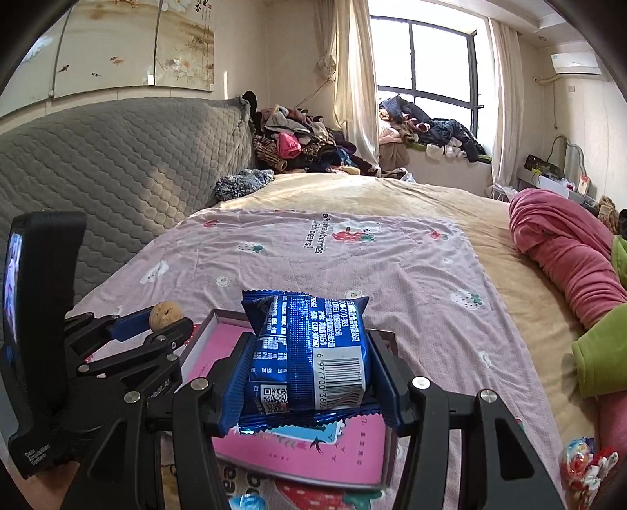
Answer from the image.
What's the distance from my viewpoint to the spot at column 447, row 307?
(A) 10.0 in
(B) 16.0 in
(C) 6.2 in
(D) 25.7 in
B
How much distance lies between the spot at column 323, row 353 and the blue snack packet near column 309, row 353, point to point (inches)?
0.2 in
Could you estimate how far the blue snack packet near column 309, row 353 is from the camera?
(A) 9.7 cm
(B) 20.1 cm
A
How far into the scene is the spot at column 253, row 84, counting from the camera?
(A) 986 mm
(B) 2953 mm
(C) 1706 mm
C
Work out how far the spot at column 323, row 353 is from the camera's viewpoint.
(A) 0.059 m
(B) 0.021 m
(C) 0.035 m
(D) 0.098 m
D
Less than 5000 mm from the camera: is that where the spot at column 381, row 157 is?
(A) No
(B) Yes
B
